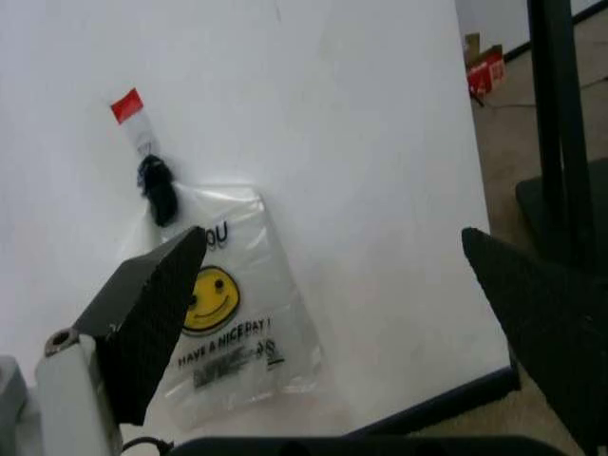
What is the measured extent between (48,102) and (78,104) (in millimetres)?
47

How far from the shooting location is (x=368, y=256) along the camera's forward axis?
0.572 meters

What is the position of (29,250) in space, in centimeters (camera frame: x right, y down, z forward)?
(-50.5, 2.8, 56.5)

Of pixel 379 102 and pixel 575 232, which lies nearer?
pixel 379 102

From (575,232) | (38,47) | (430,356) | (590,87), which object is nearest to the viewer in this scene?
(38,47)

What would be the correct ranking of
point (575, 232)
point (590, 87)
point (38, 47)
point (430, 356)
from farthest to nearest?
point (590, 87) → point (575, 232) → point (430, 356) → point (38, 47)

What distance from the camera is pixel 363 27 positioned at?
18.49 inches

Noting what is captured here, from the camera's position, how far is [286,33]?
47.2 cm

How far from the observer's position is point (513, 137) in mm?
1442

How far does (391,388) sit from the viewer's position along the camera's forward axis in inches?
25.81

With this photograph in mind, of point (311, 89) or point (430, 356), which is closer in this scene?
point (311, 89)

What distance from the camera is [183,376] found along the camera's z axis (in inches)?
23.91

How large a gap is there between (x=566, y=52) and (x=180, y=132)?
2.747ft

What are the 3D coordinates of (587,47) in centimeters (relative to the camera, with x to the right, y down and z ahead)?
(168.7, -81.2, 180.8)

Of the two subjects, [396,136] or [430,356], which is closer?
[396,136]

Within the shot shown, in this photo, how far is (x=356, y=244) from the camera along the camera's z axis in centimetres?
56.5

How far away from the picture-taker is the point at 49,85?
1.600ft

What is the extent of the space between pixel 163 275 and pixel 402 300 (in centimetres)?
56.7

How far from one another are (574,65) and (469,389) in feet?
1.945

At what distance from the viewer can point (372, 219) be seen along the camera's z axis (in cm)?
55.3

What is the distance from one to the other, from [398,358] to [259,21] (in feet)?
1.763

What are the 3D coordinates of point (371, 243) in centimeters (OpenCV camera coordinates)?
(12.8, 1.8, 56.5)

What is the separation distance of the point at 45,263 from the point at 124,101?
29.3 cm
